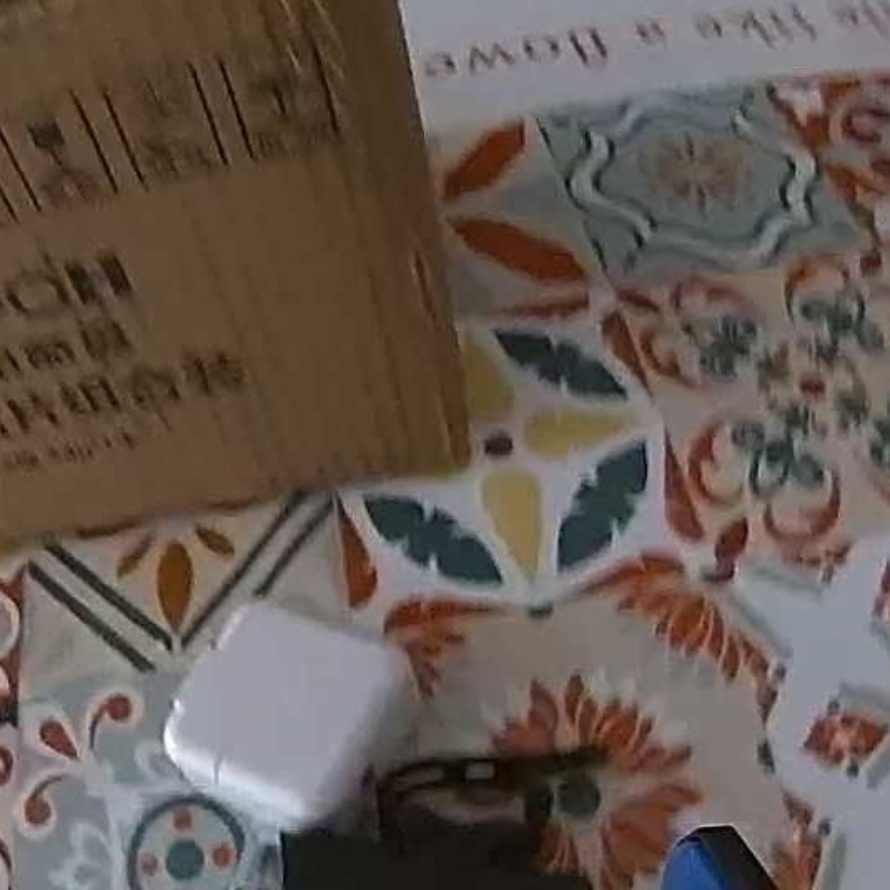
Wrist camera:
The white charger measures 47 mm across.
The cardboard box at (19, 203) sits 182 mm from the camera.
The z-distance from the camera to the white charger is 213 mm.
As the crow flies, the white charger at (286, 714) to the cardboard box at (19, 203) is 117 mm.
